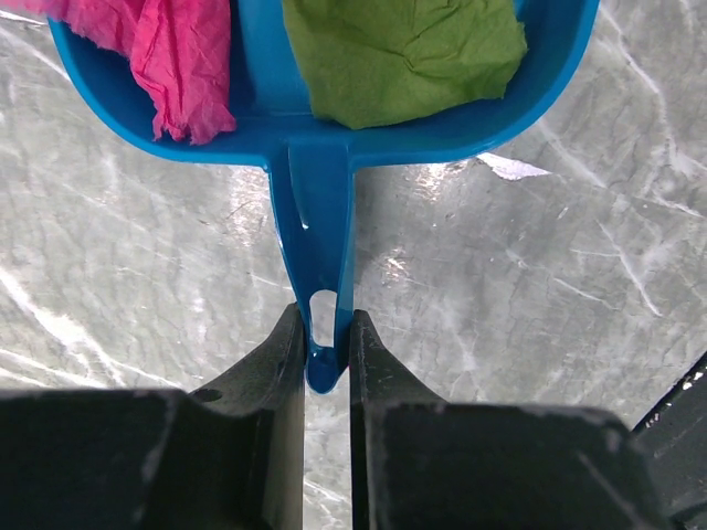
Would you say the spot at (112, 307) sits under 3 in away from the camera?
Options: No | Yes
No
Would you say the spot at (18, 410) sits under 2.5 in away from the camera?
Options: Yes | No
Yes
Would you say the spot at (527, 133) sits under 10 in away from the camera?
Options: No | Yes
Yes
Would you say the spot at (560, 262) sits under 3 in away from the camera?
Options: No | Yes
No
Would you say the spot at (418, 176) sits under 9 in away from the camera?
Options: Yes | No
Yes
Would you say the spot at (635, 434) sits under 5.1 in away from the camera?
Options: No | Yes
No
